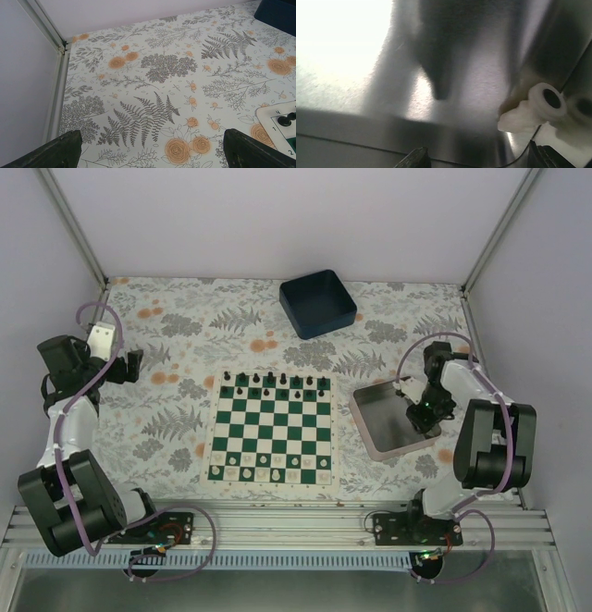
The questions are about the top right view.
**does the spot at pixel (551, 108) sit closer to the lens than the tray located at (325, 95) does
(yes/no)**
yes

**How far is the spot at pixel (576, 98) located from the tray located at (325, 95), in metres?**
Best guess: 0.117 metres.

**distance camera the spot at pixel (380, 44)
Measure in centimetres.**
That's 10.6 centimetres.

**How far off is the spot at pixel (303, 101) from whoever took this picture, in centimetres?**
12.7 centimetres, roughly.

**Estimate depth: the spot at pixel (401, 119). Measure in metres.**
Roughly 0.129 metres.

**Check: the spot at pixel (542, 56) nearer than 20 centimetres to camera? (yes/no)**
yes

